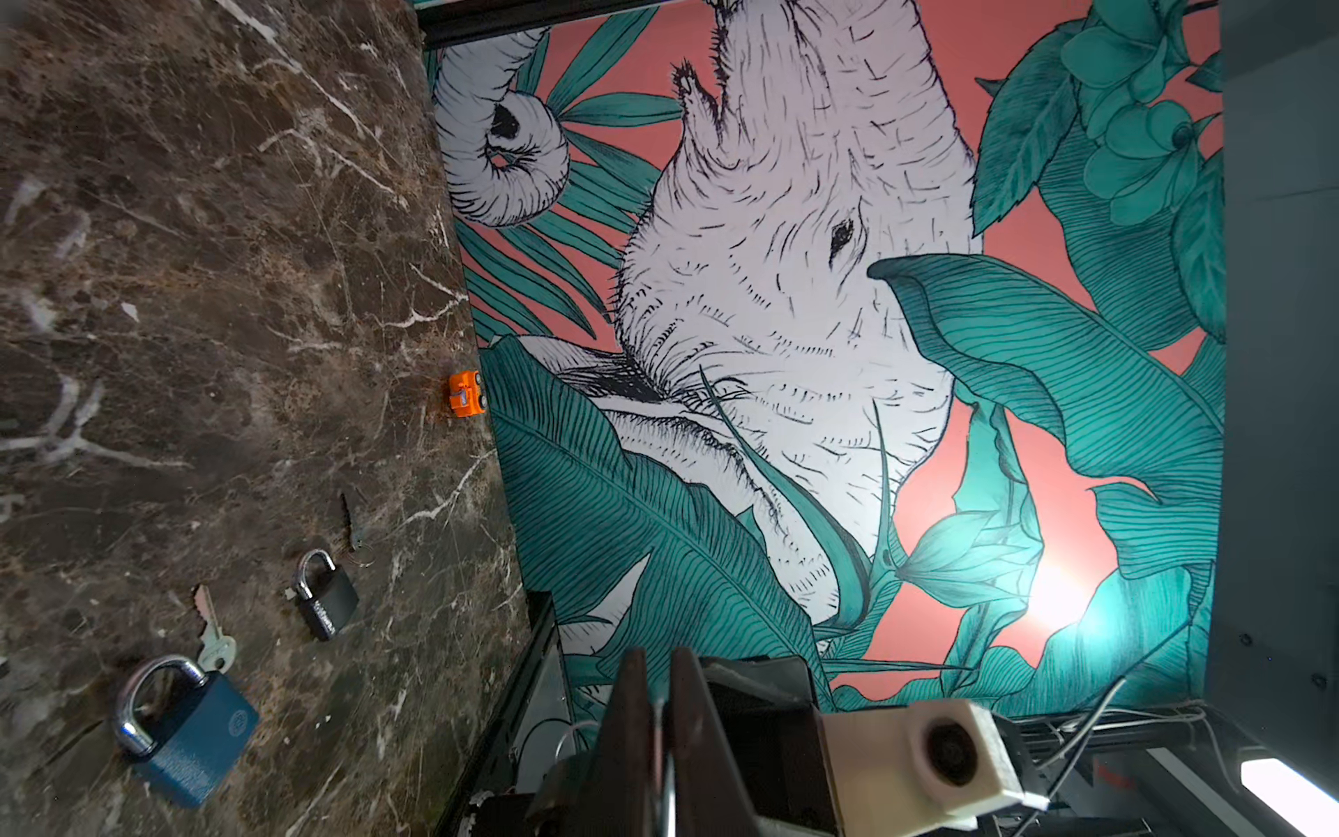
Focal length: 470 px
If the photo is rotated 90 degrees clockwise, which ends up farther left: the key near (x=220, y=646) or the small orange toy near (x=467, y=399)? The key.
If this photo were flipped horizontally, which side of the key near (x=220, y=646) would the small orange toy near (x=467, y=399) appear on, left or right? Left.
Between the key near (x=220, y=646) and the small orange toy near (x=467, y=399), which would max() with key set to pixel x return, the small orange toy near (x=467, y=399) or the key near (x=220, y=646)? The small orange toy.
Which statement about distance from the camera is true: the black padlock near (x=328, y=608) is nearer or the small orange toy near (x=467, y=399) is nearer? The black padlock is nearer.
